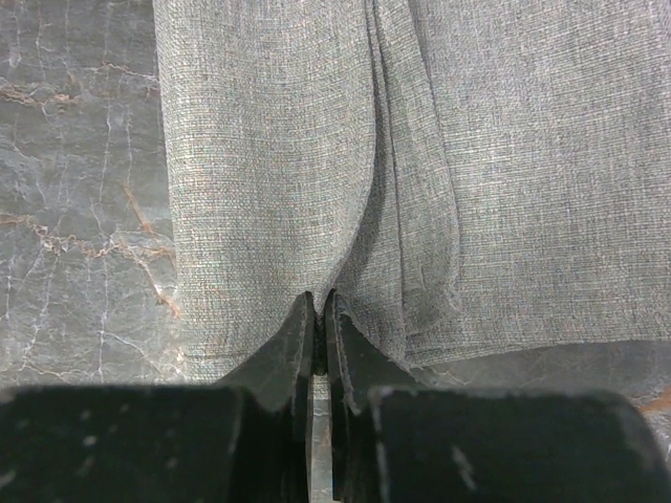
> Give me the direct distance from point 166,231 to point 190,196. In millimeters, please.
~20 mm
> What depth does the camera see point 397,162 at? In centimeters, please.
Estimated at 15.4 cm.
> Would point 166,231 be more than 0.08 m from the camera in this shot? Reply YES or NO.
YES
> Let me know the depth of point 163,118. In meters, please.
0.163 m, roughly.
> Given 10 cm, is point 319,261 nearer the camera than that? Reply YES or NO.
NO
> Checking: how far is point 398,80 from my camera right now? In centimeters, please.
Around 15.3 cm.
